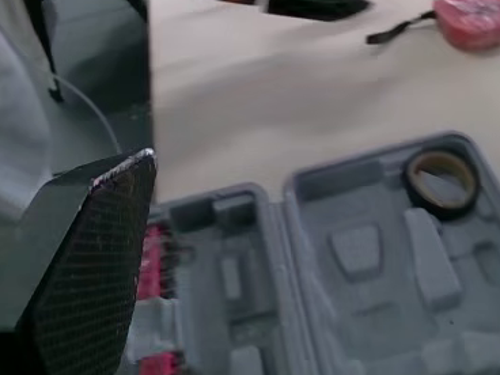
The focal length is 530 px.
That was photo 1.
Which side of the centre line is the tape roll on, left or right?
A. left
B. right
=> B.
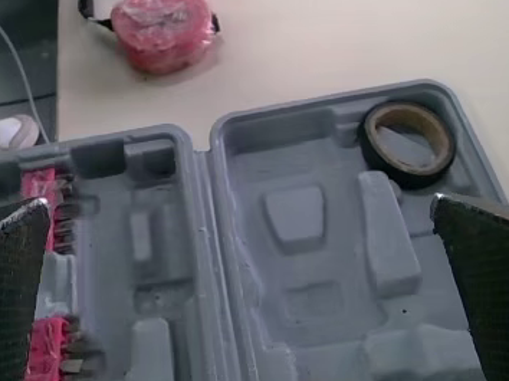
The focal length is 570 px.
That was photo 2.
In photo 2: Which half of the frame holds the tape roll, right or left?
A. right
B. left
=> A.
